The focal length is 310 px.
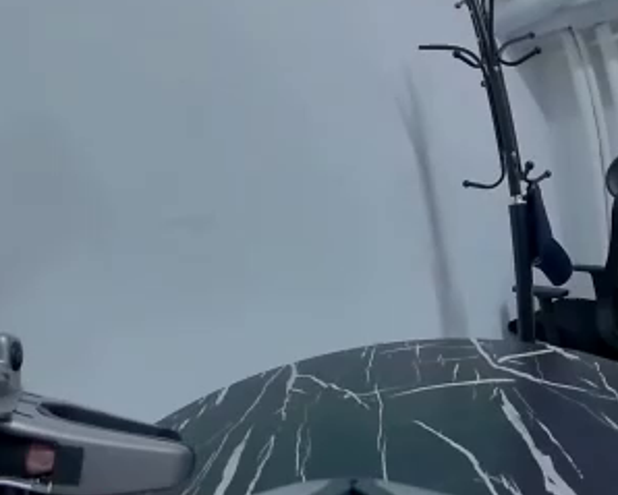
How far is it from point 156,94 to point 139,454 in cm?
78.0

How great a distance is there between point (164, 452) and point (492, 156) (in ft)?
4.99

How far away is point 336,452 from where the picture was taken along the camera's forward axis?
287 mm

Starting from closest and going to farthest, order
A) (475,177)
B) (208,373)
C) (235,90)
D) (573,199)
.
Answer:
(208,373) < (235,90) < (475,177) < (573,199)

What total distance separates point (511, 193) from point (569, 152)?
1311 mm

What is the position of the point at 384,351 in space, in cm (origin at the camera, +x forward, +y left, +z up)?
(56.9, -14.7, -19.9)

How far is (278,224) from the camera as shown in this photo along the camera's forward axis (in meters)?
0.80

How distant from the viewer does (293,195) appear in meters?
0.83

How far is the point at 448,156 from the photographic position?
112.2 cm

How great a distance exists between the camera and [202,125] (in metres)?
0.74

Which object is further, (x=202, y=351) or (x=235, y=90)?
(x=235, y=90)

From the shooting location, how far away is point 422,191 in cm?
104.0

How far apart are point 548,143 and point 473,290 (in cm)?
120.1

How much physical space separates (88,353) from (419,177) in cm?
106.0

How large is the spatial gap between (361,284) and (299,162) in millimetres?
377

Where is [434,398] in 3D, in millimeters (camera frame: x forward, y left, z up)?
(349, -163, -193)

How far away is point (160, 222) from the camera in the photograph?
67.5cm

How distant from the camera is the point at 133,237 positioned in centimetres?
64.5

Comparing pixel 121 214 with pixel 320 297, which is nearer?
pixel 121 214

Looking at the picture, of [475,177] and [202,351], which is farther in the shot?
[475,177]

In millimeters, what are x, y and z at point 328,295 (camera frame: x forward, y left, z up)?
(836, -52, -127)

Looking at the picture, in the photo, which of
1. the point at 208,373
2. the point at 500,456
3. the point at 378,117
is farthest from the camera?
the point at 378,117

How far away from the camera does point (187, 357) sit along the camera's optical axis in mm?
653
